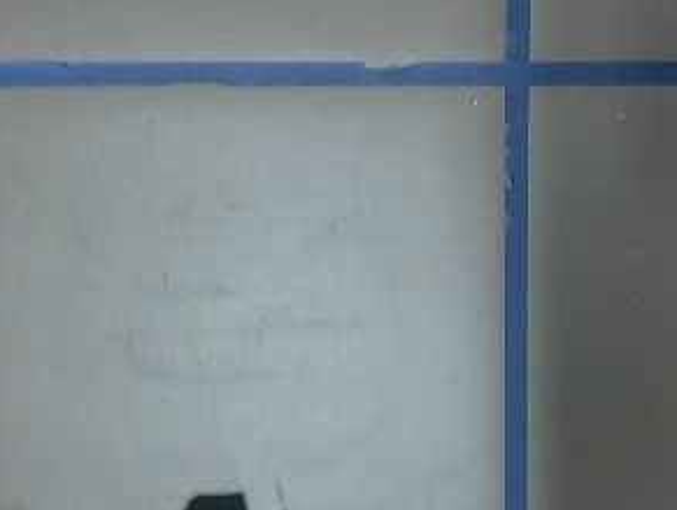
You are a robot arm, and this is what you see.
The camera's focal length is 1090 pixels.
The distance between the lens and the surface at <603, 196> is 17.5 inches.
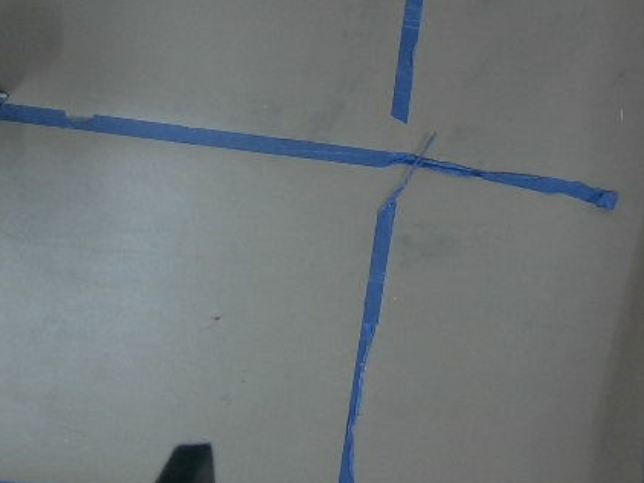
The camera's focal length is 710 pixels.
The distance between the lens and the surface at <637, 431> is 17.5 inches.
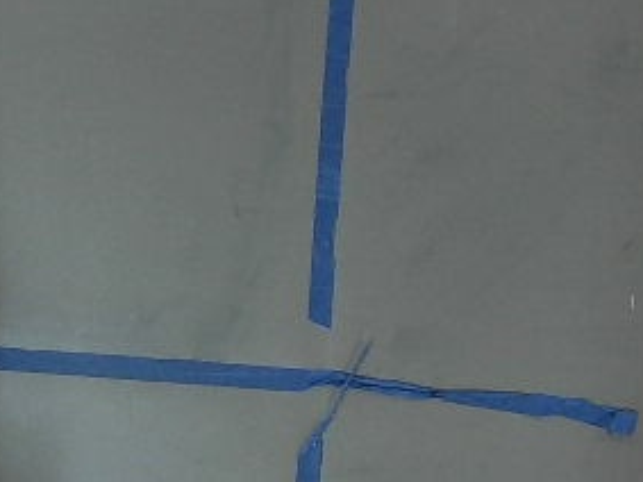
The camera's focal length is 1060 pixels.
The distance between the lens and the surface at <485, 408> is 17.1 inches.
